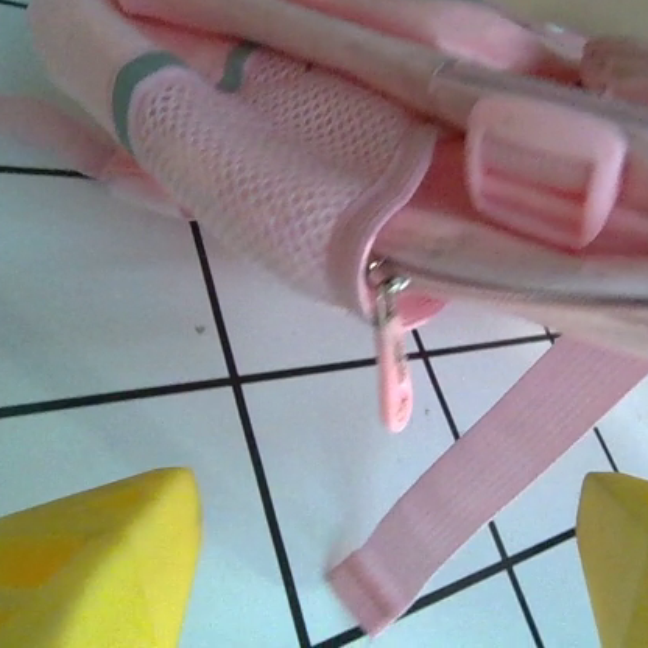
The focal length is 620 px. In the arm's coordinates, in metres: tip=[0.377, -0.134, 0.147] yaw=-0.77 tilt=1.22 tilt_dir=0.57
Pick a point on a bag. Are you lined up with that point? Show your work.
Bag: at (410, 148)
Where the gripper would land if lowered straight down: (152, 639)
Gap right in the image ≈ 0.006 m
Gap up in the image ≈ 0.085 m
Image right, in the arm's axes = (cos(yaw), sin(yaw)) = (cos(-0.77), sin(-0.77)) = (0.718, -0.696)
Image up, in the arm's axes = (-sin(yaw), cos(yaw)) = (0.696, 0.718)
Move = gap right × image right + gap up × image up = 0.006 × (0.718, -0.696) + 0.085 × (0.696, 0.718) = (0.063, 0.057) m
Target = tip + move = (0.377, -0.134) + (0.063, 0.057) = (0.440, -0.077) m
Distance to move = √(0.063² + 0.057²) = 0.085 m
Lined up (within 0.02 m)? 0.085 ≥ 0.02, so no
